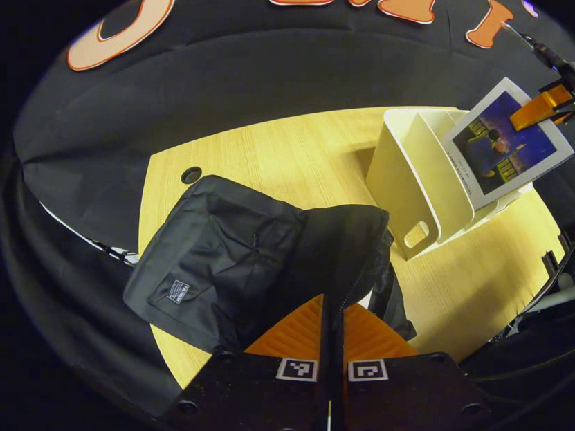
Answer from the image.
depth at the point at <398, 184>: 348 millimetres
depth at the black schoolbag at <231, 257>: 370 millimetres
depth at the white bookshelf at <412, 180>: 304 millimetres
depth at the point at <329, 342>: 88 millimetres
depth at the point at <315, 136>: 560 millimetres
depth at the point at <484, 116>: 228 millimetres
